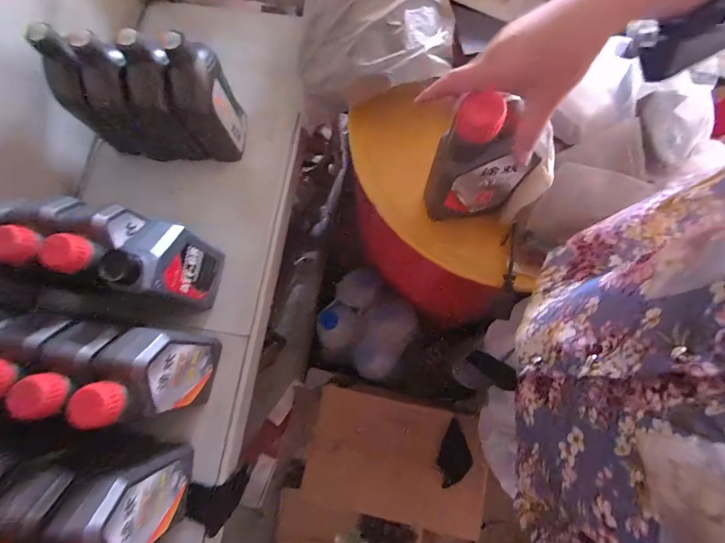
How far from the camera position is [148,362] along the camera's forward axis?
1.367ft

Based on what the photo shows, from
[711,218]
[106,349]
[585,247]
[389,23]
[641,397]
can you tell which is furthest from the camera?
[389,23]

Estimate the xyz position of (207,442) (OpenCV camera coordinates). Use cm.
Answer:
(-26.6, 29.2, 59.7)

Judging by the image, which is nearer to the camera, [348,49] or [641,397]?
[641,397]

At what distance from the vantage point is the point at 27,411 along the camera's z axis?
0.36 meters

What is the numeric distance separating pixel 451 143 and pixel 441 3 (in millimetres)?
337

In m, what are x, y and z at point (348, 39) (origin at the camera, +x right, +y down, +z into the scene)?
(-0.022, -0.376, 0.565)

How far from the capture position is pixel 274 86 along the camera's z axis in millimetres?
765

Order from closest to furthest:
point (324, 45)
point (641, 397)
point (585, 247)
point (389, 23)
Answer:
point (641, 397)
point (585, 247)
point (389, 23)
point (324, 45)

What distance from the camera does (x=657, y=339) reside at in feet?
0.74

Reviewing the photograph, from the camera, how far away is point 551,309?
1.151 feet

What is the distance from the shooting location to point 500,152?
1.200 feet

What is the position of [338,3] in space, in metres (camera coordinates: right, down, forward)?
(-0.041, -0.455, 0.591)

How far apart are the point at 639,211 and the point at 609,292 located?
90 millimetres

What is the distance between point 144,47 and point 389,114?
1.221 feet

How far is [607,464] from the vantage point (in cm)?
24.7

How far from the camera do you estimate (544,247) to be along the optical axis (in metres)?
0.50

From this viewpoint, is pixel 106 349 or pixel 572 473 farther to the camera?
pixel 106 349

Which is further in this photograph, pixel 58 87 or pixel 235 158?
pixel 235 158

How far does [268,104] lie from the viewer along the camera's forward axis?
2.470 feet

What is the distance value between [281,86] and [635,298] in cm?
77.1

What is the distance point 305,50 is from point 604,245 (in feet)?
2.02

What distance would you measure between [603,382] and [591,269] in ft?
0.49
